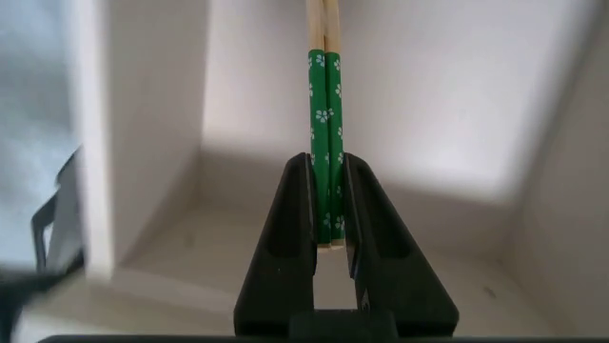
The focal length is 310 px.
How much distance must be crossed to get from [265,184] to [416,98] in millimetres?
177

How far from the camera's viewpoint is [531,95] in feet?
0.894

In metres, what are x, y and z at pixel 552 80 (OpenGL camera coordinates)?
(0.215, 0.077, -0.265)

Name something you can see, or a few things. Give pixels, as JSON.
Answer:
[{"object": "chopsticks", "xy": [324, 105]}]

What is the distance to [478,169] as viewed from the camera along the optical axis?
1.004 ft

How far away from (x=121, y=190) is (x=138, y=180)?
0.73 inches

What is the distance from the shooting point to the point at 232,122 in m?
0.323

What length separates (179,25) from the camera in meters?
0.246

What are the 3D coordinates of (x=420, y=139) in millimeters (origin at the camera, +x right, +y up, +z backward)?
(114, 30, -303)

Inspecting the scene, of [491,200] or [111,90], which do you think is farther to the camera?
[491,200]

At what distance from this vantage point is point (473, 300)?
0.268m

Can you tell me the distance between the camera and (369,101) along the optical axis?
29.5 centimetres

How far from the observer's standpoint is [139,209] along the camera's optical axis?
0.814 ft

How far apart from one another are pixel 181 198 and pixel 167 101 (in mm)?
103

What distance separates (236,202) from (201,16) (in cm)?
19.2

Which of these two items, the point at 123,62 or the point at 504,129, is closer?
the point at 123,62

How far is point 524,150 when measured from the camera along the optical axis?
0.291 meters
